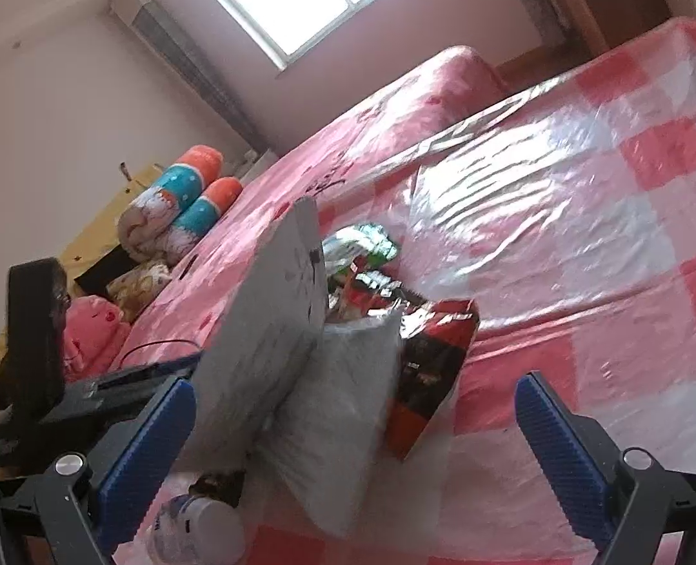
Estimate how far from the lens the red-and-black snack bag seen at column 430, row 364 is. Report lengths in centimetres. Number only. 16.9
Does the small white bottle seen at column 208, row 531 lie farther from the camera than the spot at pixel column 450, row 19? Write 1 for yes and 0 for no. 0
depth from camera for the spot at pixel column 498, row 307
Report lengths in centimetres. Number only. 19.4
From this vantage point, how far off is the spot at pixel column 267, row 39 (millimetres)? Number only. 2508
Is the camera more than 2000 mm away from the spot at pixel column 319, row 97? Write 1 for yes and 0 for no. 1
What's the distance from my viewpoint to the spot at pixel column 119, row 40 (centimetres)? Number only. 242.5
